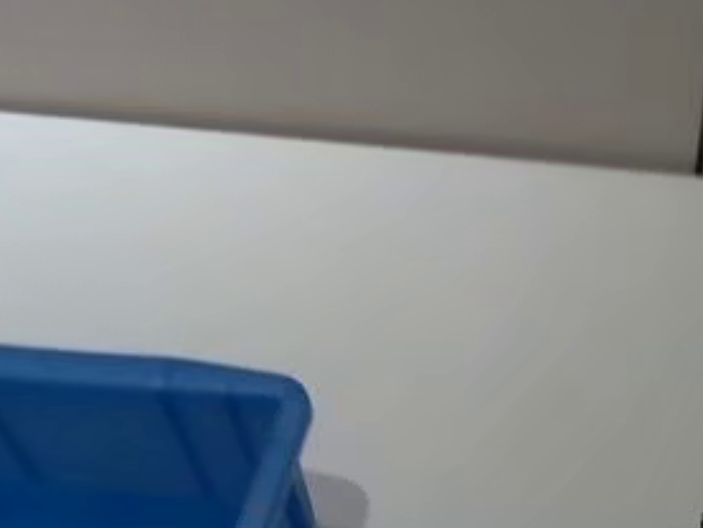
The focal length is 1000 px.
Operator: Which one is closer up, the spot at (379, 79) or the spot at (110, 460)? Format: JSON
Robot: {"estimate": "spot at (110, 460)"}
Operator: Could you estimate how far the spot at (529, 503) is from the camera? [mm] Format: JSON
Robot: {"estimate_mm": 375}
Operator: Work out which of the spot at (290, 31) and the spot at (638, 402) is closer to the camera. Format: JSON
Robot: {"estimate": "spot at (638, 402)"}
Operator: The spot at (549, 488): more than 270 mm from the lens or not? Format: JSON
Robot: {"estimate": true}
